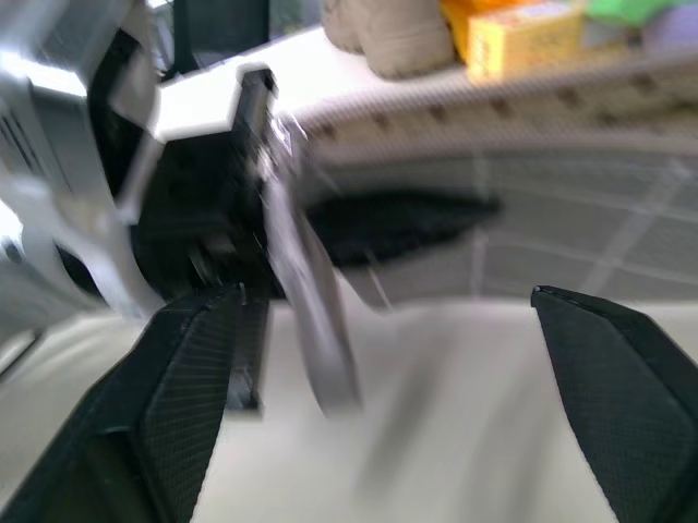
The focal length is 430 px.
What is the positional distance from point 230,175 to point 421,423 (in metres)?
0.126

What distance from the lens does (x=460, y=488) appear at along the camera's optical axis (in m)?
0.158

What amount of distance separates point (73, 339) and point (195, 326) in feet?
0.741

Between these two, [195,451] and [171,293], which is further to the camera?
[171,293]

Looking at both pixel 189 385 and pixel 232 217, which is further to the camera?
pixel 232 217

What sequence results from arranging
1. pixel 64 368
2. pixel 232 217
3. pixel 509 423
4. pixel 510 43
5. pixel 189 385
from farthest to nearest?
1. pixel 510 43
2. pixel 64 368
3. pixel 509 423
4. pixel 232 217
5. pixel 189 385

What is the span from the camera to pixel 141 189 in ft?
0.400

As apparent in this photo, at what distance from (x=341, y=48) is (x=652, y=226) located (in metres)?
0.509

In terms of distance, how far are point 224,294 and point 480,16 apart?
1.286 ft

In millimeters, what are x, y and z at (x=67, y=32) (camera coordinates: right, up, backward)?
(-55, 45, -84)

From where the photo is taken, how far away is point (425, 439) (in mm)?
173

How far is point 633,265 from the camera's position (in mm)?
139

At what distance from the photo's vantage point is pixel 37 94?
8.2 centimetres

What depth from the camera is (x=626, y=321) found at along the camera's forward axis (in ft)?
0.238

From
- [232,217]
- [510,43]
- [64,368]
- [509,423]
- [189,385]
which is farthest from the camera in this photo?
[510,43]

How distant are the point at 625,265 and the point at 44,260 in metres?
0.192

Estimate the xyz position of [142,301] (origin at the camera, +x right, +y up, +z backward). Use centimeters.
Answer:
(-6.1, -1.2, -12.9)

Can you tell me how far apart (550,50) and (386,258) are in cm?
38.3

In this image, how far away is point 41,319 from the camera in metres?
0.176

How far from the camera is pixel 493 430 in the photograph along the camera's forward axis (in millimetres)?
170

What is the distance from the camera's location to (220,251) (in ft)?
0.400

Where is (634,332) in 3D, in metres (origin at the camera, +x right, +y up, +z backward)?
(0.048, -0.012, -0.070)

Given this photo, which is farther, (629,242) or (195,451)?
(629,242)
